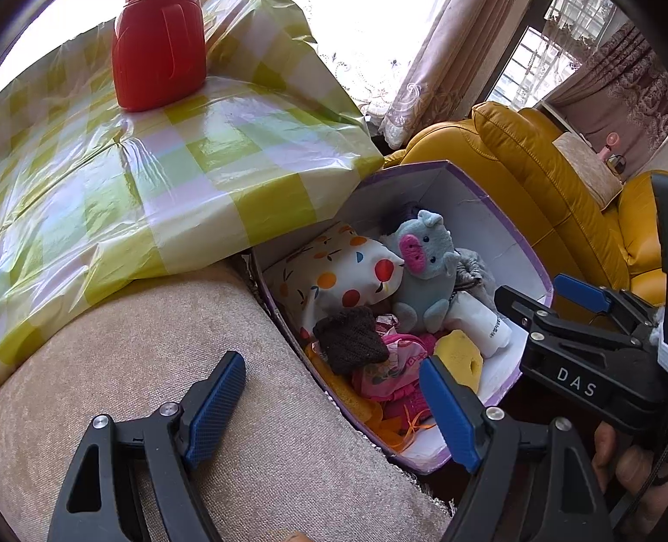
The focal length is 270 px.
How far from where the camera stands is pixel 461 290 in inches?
10.84

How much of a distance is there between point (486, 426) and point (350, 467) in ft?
0.202

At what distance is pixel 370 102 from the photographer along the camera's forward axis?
1092 millimetres

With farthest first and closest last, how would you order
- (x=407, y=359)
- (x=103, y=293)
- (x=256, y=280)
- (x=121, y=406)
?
(x=407, y=359) → (x=256, y=280) → (x=103, y=293) → (x=121, y=406)

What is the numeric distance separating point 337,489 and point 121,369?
10.6cm

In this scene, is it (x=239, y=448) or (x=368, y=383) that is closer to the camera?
(x=239, y=448)

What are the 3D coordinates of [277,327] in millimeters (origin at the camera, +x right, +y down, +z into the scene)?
(-39, 38, 175)

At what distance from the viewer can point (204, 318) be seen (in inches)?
4.87

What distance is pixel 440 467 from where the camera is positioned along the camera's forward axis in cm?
14.4

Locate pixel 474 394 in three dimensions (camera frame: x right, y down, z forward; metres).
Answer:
(0.050, 0.043, 0.077)

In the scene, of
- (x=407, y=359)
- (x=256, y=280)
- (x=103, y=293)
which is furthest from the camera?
(x=407, y=359)

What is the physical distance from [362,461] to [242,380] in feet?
0.216

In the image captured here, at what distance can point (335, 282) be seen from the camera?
22.3cm

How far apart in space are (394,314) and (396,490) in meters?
0.182

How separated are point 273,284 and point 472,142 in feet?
1.752

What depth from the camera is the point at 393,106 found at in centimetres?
105.2

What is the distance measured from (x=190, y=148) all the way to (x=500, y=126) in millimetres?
540

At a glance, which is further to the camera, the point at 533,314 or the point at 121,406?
the point at 533,314

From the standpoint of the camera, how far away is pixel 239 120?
0.769 feet

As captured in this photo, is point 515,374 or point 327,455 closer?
point 327,455

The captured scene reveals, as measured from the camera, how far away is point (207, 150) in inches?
8.01

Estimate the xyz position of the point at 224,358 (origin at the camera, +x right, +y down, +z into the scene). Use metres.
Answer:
(-0.045, 0.036, 0.099)

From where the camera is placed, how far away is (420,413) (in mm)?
226
